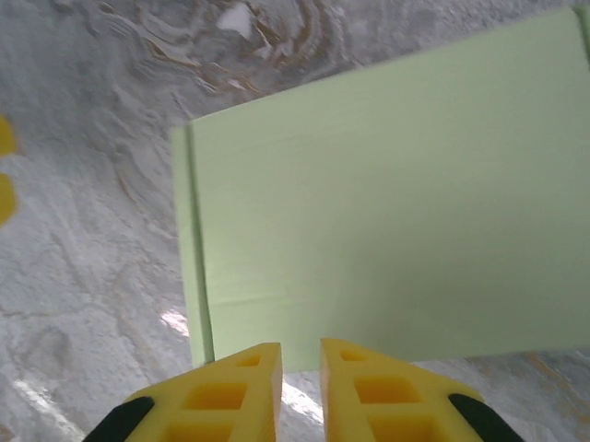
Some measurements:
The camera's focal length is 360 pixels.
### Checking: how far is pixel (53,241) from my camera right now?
21.8 centimetres

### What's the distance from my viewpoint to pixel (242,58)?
19.3 centimetres

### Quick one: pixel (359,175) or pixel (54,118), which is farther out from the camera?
pixel (54,118)

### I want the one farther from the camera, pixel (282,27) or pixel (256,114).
pixel (282,27)

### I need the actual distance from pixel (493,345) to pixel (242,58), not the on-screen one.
17.6 centimetres

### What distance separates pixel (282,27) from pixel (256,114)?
7.9 centimetres

